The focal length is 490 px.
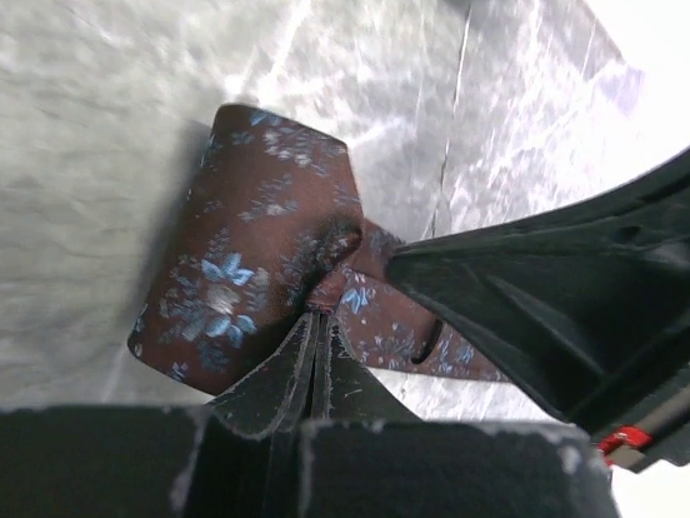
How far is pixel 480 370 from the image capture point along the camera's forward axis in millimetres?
331

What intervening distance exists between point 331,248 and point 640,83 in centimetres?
61.8

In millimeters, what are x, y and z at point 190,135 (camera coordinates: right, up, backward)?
(-51, 41, -163)

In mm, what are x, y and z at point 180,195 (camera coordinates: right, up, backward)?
(-55, 21, -163)

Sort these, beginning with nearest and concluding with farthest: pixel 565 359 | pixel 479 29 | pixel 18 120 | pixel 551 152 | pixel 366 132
pixel 18 120, pixel 565 359, pixel 366 132, pixel 479 29, pixel 551 152

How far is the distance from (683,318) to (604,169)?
1.507ft

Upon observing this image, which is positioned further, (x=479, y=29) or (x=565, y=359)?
(x=479, y=29)

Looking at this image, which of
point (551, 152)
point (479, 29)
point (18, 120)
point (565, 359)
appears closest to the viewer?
point (18, 120)

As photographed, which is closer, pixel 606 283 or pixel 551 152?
pixel 606 283

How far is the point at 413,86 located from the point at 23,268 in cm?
19.4

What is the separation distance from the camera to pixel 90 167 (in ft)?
0.460

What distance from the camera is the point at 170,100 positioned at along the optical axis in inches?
6.14

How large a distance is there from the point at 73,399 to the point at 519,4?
0.344 metres

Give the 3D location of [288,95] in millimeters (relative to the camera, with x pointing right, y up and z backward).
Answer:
(-22, 64, -191)

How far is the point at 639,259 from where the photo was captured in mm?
132

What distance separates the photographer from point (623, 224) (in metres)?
0.137

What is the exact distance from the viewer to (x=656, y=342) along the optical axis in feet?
0.436

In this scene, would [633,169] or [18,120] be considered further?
[633,169]

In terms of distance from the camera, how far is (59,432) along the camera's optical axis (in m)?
0.032

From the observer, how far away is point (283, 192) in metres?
0.139

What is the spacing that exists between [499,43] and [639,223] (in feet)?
0.732

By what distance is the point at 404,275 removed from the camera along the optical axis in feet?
0.578

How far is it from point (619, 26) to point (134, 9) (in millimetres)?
517
